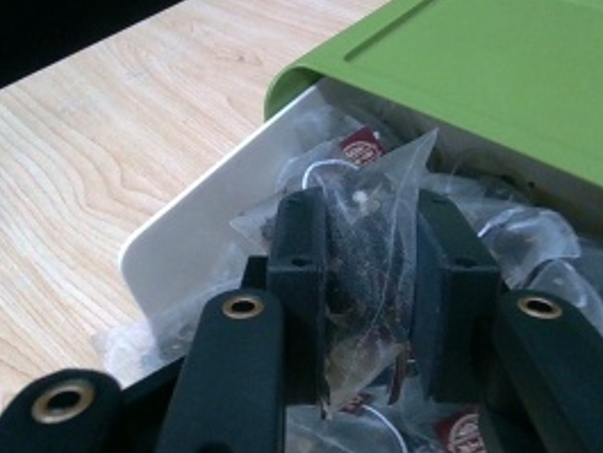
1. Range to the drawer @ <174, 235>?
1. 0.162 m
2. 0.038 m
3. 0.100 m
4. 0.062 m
1
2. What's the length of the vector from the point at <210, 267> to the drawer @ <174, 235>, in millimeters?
24 mm.
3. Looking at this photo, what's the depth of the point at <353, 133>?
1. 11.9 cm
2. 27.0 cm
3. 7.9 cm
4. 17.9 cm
4
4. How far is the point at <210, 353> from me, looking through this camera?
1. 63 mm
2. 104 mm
1
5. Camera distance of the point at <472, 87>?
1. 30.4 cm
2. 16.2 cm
2
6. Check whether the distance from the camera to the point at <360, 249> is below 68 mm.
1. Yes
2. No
2
